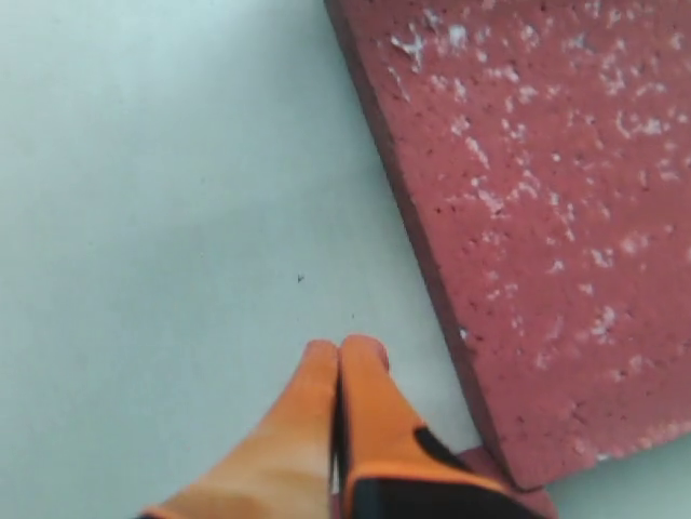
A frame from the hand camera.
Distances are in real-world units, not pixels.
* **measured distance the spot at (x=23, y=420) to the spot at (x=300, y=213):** 5in
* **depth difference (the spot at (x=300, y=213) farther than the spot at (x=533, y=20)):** 2in
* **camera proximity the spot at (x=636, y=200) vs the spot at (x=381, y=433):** the spot at (x=381, y=433)
